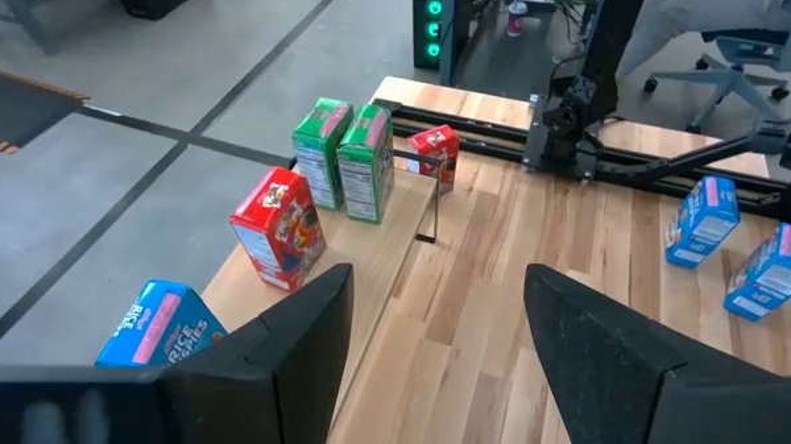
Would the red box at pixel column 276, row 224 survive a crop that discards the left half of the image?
no

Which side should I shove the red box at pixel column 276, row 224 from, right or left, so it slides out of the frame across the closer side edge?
right

